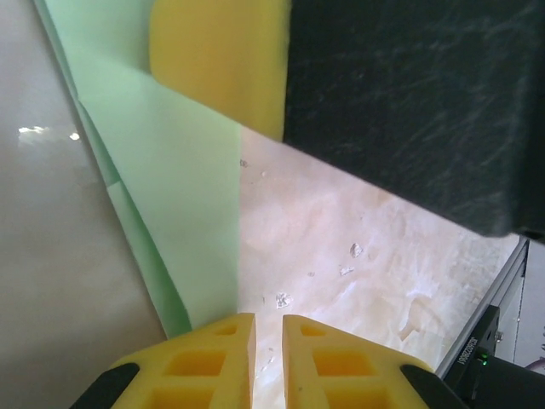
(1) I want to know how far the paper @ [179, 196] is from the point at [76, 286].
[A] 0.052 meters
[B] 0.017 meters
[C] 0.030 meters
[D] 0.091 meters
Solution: C
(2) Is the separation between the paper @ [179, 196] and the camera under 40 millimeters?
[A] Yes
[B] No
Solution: B
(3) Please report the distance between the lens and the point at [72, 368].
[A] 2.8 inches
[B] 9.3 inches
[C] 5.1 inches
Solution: A
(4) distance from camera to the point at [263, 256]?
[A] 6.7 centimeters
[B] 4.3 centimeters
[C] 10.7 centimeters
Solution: C
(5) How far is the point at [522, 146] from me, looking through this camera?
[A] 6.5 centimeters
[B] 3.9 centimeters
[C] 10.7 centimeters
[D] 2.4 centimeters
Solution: B
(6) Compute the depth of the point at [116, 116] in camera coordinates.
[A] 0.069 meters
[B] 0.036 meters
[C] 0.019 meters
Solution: A
